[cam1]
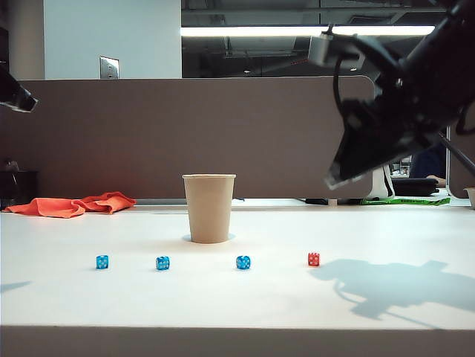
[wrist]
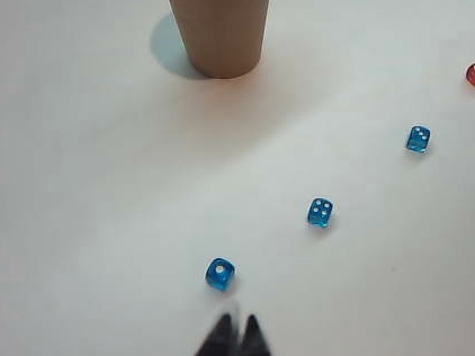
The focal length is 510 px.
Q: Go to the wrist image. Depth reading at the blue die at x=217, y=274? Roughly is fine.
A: ~256 mm
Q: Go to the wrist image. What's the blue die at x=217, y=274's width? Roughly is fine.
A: ~14 mm
